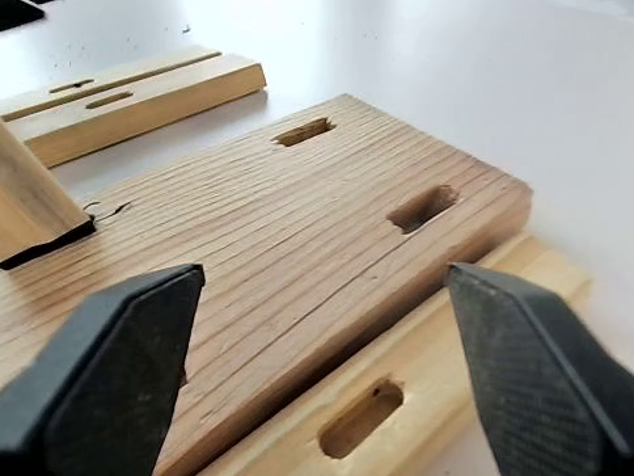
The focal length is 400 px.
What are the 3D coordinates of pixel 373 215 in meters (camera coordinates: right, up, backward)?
(0.025, 0.010, -0.176)

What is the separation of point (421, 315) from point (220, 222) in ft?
0.308

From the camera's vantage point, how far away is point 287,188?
19.3 cm

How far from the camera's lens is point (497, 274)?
0.087 meters

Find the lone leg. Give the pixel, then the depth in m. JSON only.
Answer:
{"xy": [3, 164], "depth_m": 0.150}

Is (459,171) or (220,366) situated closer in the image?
(220,366)

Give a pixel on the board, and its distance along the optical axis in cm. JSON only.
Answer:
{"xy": [280, 210], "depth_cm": 18.1}

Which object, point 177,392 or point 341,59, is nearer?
point 177,392

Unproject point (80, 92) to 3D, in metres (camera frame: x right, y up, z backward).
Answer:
(-0.156, 0.096, -0.276)

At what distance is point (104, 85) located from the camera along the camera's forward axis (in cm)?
28.5

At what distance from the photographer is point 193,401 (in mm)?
121

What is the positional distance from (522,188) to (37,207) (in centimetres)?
20.6

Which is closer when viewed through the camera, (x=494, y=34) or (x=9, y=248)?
(x=9, y=248)

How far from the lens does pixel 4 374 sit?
130 mm

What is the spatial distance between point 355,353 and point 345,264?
0.115 ft

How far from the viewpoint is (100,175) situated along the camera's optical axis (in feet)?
0.810

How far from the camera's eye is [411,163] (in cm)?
20.2

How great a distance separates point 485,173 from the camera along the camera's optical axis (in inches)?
7.56
